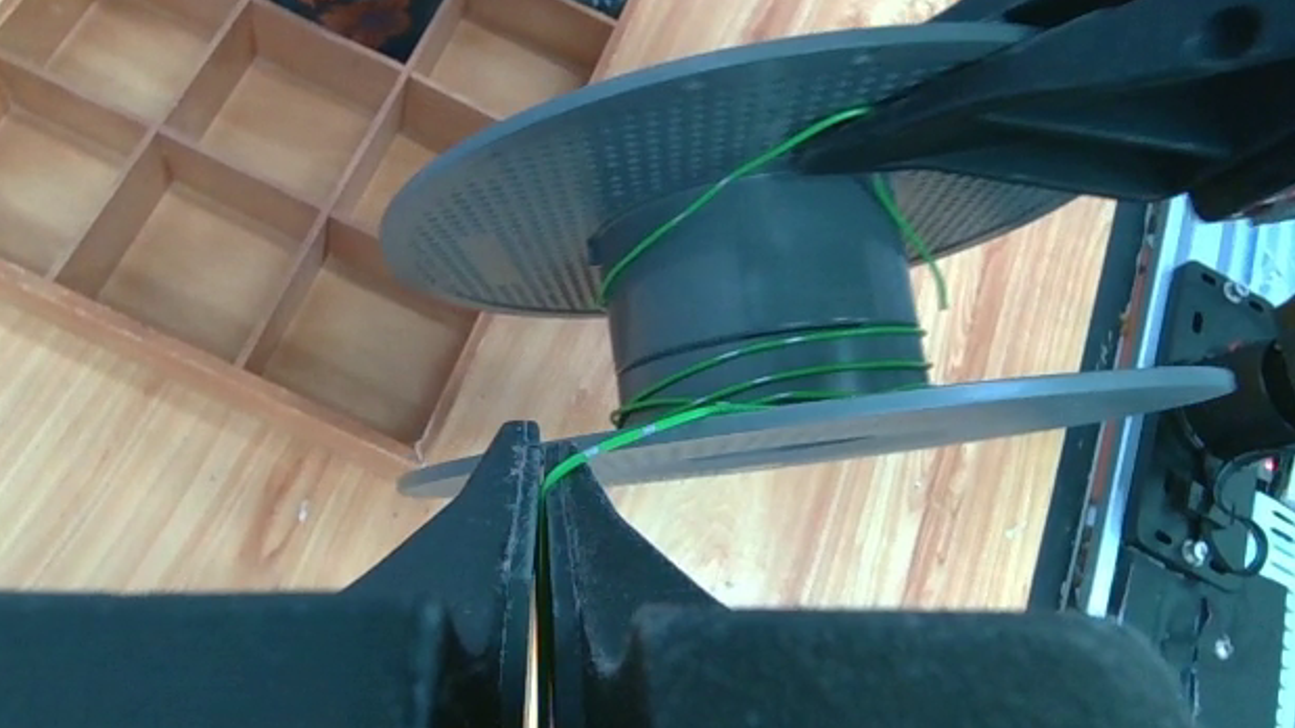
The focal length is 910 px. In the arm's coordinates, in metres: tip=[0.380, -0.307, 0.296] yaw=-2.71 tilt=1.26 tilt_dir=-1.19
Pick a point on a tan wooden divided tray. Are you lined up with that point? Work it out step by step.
Tan wooden divided tray: pixel (155, 151)
Spot straight below the gripper: (433, 607)
Offset right in the picture ≈ -0.142 m
Offset up in the picture ≈ 0.187 m
Picture right, in the arm's axes = (cos(yaw), sin(yaw)) = (cos(-2.71), sin(-2.71)) = (-0.908, -0.418)
Picture up, in the arm's axes = (-sin(yaw), cos(yaw)) = (0.418, -0.908)
Move = offset right × picture right + offset up × picture up = -0.142 × (-0.908, -0.418) + 0.187 × (0.418, -0.908) = (0.207, -0.110) m
New position = tip + move = (0.380, -0.307) + (0.207, -0.110) = (0.587, -0.417) m
Distance to move = √(0.207² + (-0.110)²) = 0.234 m
Lined up (within 0.02 m)? 0.234 ≥ 0.02, so no
